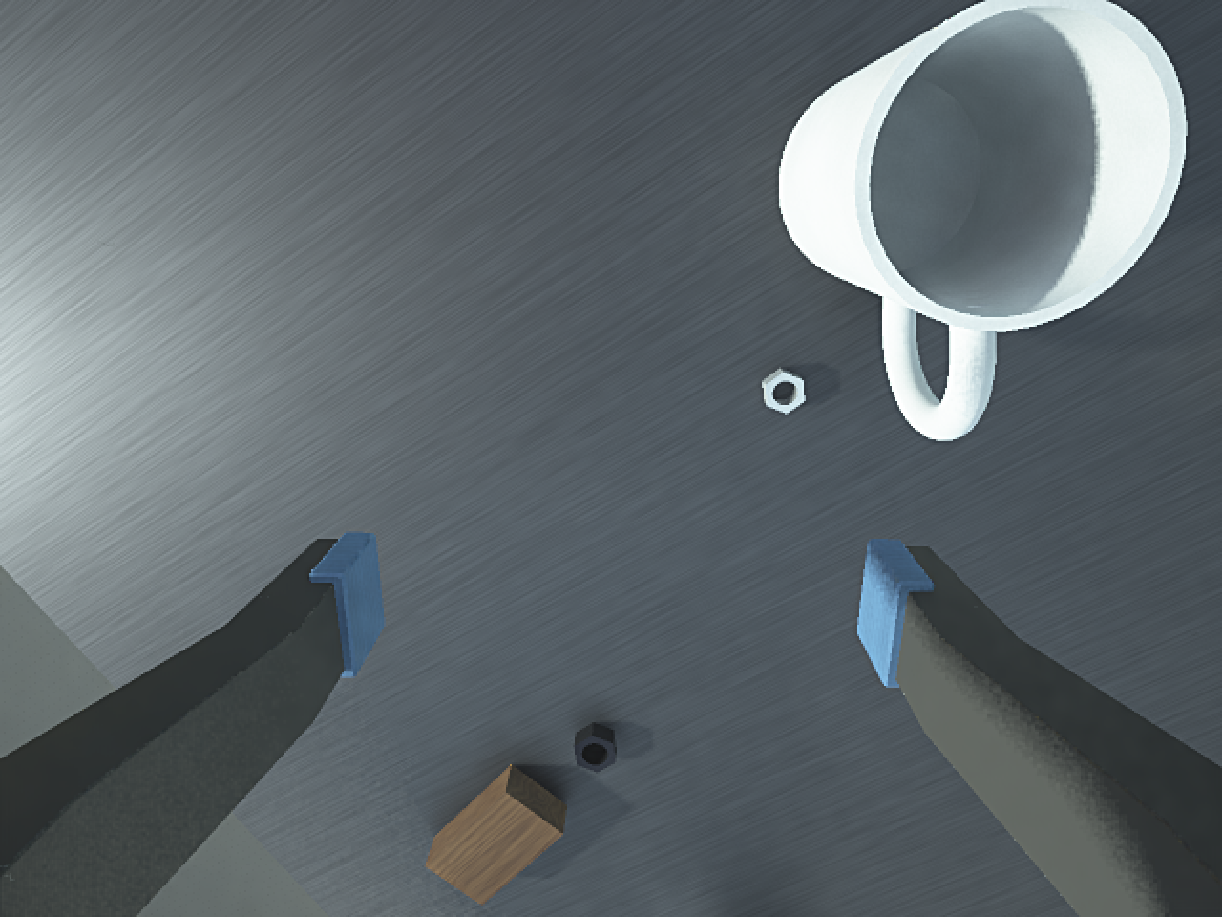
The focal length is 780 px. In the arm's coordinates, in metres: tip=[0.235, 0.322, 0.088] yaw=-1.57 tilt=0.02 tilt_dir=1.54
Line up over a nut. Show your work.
Nut: pixel (791, 400)
Spot straight below the gripper: (632, 391)
Error right in the image ~ 0.055 m
Error up in the image ~ -0.001 m
Image right, in the arm's axes = (cos(yaw), sin(yaw)) = (cos(-1.57), sin(-1.57)) = (0.001, -1.000)
Image up, in the arm's axes = (-sin(yaw), cos(yaw)) = (1.000, 0.001)
Move = error right * image right + error up * image up = 0.055 * (0.001, -1.000) + (-0.001) * (1.000, 0.001) = (-0.001, -0.055) m
Target = tip + move = (0.235, 0.322) + (-0.001, -0.055) = (0.234, 0.267) m
Distance to move = sqrt((-0.001)**2 + (-0.055)**2) = 0.055 m
Lined up already (within 0.02 m)? 0.055 >= 0.02, so no
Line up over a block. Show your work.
Block: pixel (497, 835)
Spot straight below the gripper: (632, 391)
Error right in the image ~ -0.053 m
Error up in the image ~ -0.185 m
Image right, in the arm's axes = (cos(yaw), sin(yaw)) = (cos(-1.57), sin(-1.57)) = (0.001, -1.000)
Image up, in the arm's axes = (-sin(yaw), cos(yaw)) = (1.000, 0.001)
Move = error right * image right + error up * image up = -0.053 * (0.001, -1.000) + (-0.185) * (1.000, 0.001) = (-0.185, 0.053) m
Target = tip + move = (0.235, 0.322) + (-0.185, 0.053) = (0.050, 0.375) m
Distance to move = sqrt((-0.185)**2 + 0.053**2) = 0.192 m
Lined up already (within 0.02 m)? 0.192 >= 0.02, so no
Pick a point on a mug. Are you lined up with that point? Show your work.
Mug: pixel (988, 180)
Spot straight below the gripper: (632, 391)
Error right in the image ~ 0.108 m
Error up in the image ~ 0.070 m
Image right, in the arm's axes = (cos(yaw), sin(yaw)) = (cos(-1.57), sin(-1.57)) = (0.001, -1.000)
Image up, in the arm's axes = (-sin(yaw), cos(yaw)) = (1.000, 0.001)
Move = error right * image right + error up * image up = 0.108 * (0.001, -1.000) + 0.070 * (1.000, 0.001) = (0.070, -0.108) m
Target = tip + move = (0.235, 0.322) + (0.070, -0.108) = (0.305, 0.214) m
Distance to move = sqrt(0.070**2 + (-0.108)**2) = 0.129 m
Lined up (within 0.02 m)? 0.129 >= 0.02, so no
